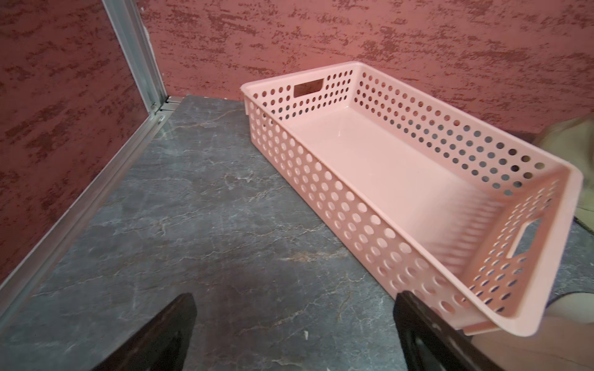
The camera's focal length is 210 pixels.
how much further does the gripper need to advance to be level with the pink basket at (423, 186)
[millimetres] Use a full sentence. Depth-wise, along the approach, the pink basket at (423, 186) lies in front of the fingers by 208 millimetres.
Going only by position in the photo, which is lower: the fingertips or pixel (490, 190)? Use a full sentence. The fingertips are lower in the photo.
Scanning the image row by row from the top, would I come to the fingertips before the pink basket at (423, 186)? No.
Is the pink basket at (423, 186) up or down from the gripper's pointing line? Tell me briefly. Move down.
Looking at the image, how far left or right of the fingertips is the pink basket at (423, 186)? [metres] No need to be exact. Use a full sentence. The off-center distance of the pink basket at (423, 186) from the gripper centerline is 0.19 metres right.
